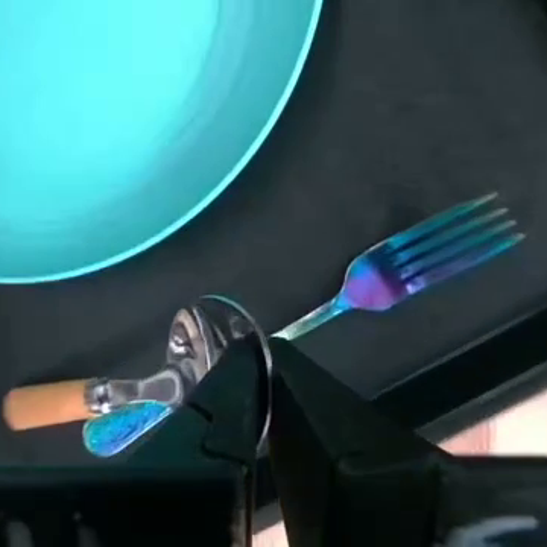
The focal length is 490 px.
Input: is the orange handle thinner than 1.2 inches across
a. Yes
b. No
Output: a
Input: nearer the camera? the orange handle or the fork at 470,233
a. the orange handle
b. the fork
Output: b
